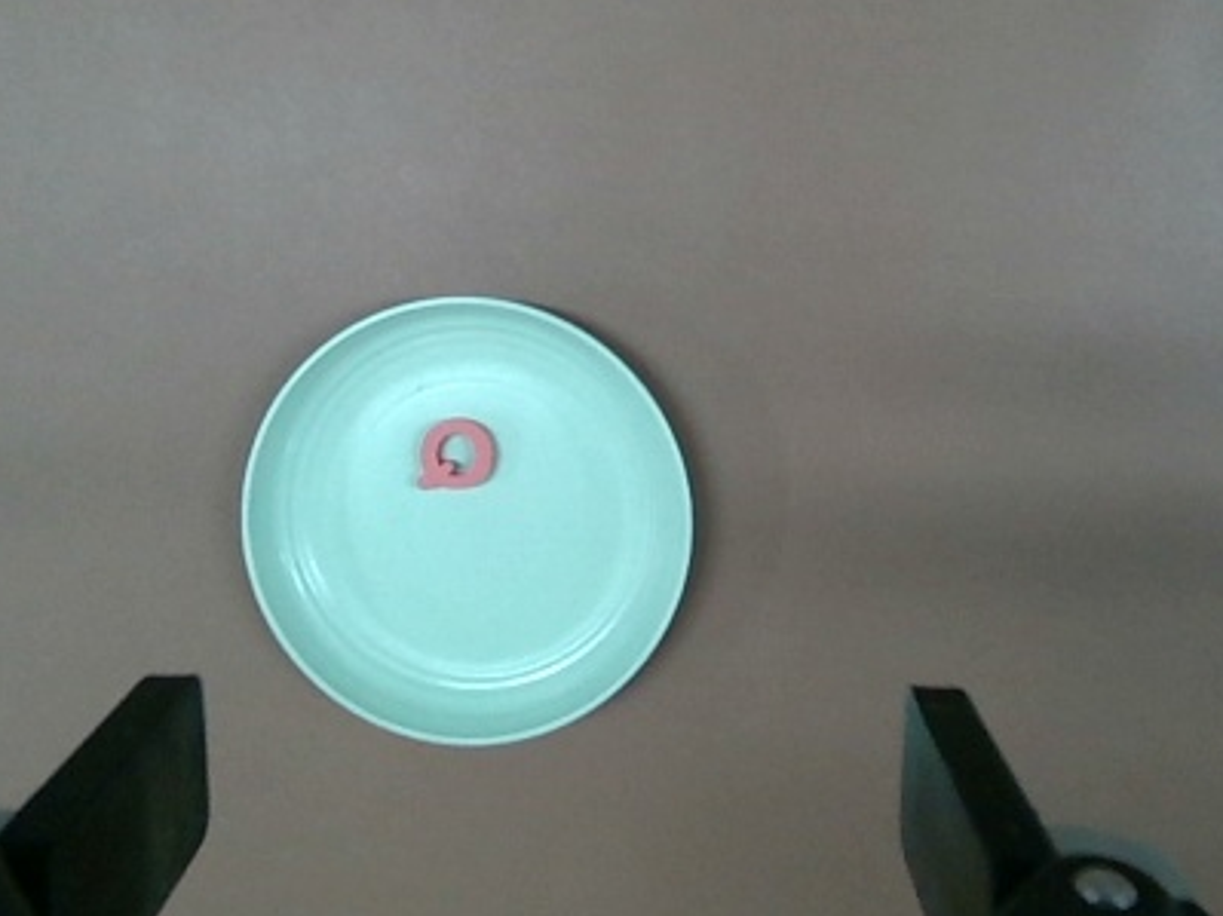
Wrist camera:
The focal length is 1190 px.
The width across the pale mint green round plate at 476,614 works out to 20cm.
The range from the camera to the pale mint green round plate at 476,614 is 54cm.
